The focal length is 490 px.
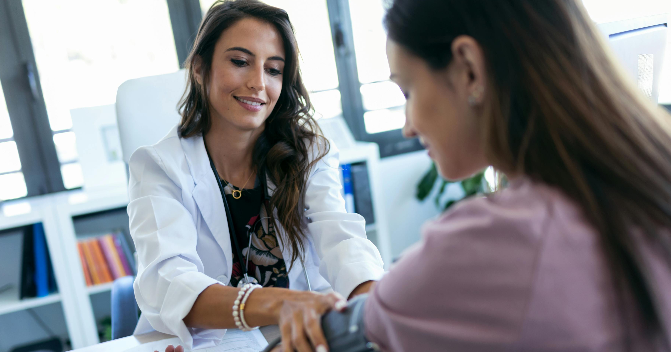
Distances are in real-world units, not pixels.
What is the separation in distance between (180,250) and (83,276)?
1.28 metres

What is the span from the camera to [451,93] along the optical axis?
60cm

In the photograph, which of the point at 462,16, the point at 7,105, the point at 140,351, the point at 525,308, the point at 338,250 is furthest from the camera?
the point at 7,105

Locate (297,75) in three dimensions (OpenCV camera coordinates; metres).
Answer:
(-0.12, -0.31, 1.51)

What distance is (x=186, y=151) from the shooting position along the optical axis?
1.34 m

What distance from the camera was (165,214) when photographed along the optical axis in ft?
3.95

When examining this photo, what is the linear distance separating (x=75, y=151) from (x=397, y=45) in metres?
2.50

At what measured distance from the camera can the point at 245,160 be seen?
147 centimetres

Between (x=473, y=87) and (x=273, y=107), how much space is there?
997 mm

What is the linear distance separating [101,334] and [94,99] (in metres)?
1.22

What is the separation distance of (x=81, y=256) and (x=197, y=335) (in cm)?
139

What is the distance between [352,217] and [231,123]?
0.46 meters

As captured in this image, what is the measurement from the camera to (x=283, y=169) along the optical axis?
4.64 feet

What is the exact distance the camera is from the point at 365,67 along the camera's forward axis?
124 inches

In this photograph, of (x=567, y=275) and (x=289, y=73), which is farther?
(x=289, y=73)

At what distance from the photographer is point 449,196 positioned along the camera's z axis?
3292 mm

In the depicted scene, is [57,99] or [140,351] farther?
[57,99]

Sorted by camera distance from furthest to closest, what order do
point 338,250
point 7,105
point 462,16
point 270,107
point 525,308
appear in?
1. point 7,105
2. point 270,107
3. point 338,250
4. point 462,16
5. point 525,308

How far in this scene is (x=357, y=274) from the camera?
111cm

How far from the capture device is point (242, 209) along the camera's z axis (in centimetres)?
137

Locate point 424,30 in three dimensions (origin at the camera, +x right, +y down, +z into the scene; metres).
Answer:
(0.11, -0.18, 0.60)

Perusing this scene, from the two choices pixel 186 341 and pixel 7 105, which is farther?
pixel 7 105

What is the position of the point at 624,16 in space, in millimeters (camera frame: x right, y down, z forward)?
(1680, -930, 2851)
